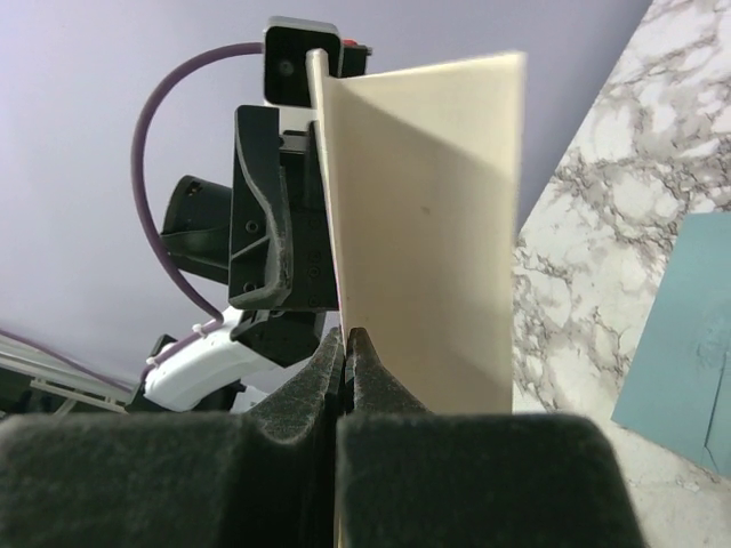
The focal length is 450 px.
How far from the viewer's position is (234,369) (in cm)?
42.8

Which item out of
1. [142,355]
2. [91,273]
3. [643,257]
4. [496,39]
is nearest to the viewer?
[643,257]

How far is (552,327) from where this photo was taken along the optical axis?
581 mm

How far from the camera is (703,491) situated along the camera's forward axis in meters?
0.344

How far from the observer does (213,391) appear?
1.563ft

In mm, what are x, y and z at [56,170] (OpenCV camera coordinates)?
(-479, -163, 678)

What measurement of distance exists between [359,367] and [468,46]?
69.9cm

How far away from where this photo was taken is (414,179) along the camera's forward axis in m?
0.159

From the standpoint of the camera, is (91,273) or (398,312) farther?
(91,273)

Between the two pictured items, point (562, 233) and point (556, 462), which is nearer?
point (556, 462)

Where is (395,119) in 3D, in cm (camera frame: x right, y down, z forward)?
(0.9, -5.4, 15.3)

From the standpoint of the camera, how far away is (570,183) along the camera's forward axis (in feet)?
2.157

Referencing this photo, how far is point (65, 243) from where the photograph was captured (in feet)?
2.356

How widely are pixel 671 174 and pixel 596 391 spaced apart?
0.826ft

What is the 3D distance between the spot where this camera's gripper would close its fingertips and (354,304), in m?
0.015

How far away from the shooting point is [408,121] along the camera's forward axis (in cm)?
15.3

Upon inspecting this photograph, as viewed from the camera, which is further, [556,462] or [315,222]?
[315,222]

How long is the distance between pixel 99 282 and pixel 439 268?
2.468ft

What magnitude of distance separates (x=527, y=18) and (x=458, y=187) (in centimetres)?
65.8

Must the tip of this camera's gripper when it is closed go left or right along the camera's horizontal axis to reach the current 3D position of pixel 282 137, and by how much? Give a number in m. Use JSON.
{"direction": "left", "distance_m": 0.040}

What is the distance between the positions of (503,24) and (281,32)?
1.842 feet

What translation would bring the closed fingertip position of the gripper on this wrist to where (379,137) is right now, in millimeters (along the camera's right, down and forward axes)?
(9, -67, 5)

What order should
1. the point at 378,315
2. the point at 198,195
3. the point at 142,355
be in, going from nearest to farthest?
the point at 378,315, the point at 198,195, the point at 142,355

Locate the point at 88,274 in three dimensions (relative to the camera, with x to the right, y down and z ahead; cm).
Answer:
(-46.7, -0.4, 73.9)

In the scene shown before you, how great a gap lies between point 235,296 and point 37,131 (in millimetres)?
663

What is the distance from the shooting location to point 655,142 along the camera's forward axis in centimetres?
52.7

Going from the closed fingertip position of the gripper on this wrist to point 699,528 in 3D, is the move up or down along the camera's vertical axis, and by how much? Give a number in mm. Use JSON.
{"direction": "down", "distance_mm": 172}
